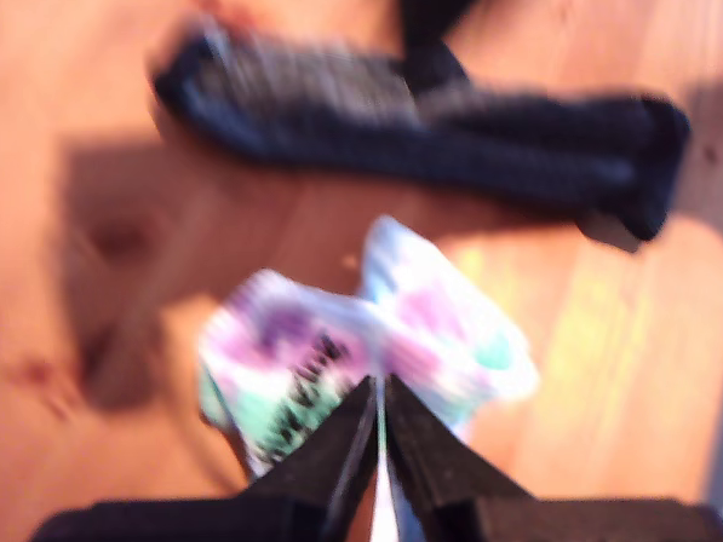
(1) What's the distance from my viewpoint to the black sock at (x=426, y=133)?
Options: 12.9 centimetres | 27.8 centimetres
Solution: 27.8 centimetres
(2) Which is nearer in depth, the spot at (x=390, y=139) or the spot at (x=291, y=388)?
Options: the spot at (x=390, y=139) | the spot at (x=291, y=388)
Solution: the spot at (x=291, y=388)
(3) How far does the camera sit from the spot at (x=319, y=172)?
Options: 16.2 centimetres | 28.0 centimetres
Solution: 28.0 centimetres
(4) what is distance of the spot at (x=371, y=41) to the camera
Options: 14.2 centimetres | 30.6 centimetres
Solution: 30.6 centimetres
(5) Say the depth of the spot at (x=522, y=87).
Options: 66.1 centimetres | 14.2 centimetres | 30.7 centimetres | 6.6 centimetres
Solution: 30.7 centimetres
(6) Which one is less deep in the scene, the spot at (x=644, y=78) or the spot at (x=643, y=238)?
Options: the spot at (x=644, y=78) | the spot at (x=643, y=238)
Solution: the spot at (x=643, y=238)
